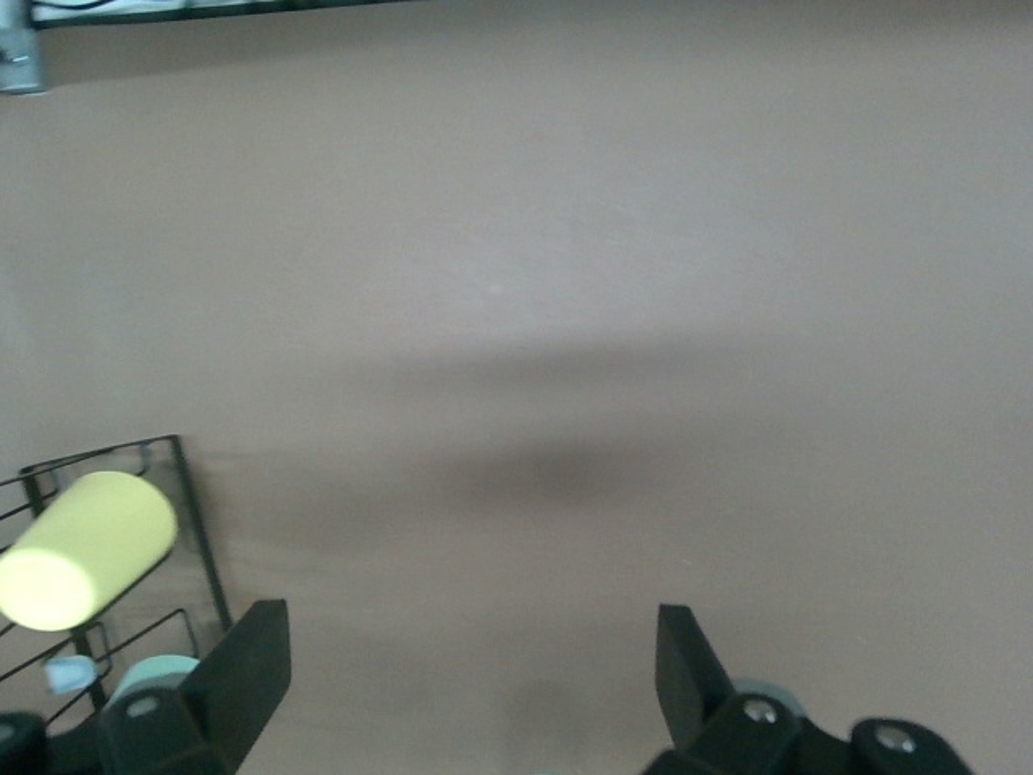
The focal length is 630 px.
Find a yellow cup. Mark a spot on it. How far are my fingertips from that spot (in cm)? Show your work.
Where the fingertips would meet: at (479, 617), depth ≈ 16.4 cm
Yellow cup: at (86, 551), depth ≈ 36.3 cm
Ahead = object depth − fingertip depth = 36.3 − 16.4 = 19.9 cm
Right of the fingertips ≈ -24.4 cm
Down from the fingertips ≈ 3.5 cm
Straight-line distance = √(ahead² + right² + down²) = √(19.9² + (-24.4)² + 3.5²) = 31.7 cm
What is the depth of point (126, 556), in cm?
38.4
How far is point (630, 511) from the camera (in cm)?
48.9
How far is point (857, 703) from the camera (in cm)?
49.9
